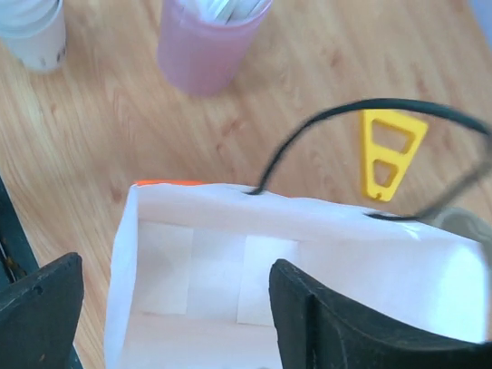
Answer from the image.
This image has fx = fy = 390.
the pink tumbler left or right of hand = right
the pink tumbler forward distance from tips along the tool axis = 0.29 m
